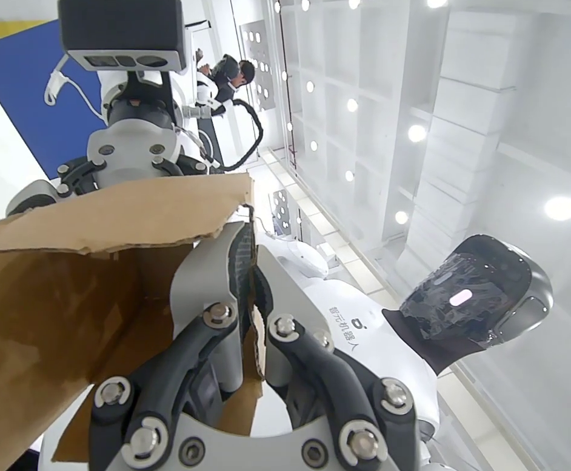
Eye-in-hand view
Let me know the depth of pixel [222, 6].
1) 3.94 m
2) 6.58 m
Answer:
2)
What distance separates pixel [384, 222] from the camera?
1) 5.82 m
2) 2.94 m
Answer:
1)
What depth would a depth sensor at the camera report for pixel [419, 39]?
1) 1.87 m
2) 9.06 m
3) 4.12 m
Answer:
3)
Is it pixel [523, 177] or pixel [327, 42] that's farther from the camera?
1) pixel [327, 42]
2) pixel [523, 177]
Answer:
1)
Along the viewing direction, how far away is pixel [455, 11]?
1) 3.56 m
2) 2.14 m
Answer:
1)
